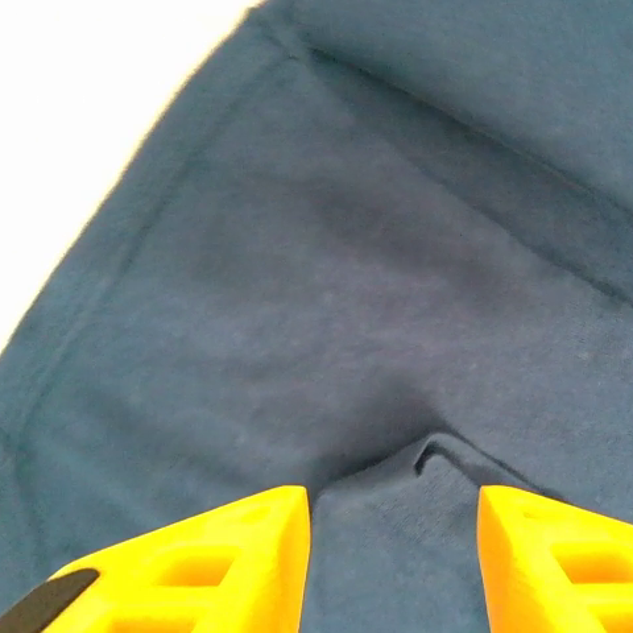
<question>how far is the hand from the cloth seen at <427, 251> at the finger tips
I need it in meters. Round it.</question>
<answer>0.07 m</answer>
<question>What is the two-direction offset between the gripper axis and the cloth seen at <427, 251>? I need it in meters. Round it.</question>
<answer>0.01 m right; 0.03 m up</answer>
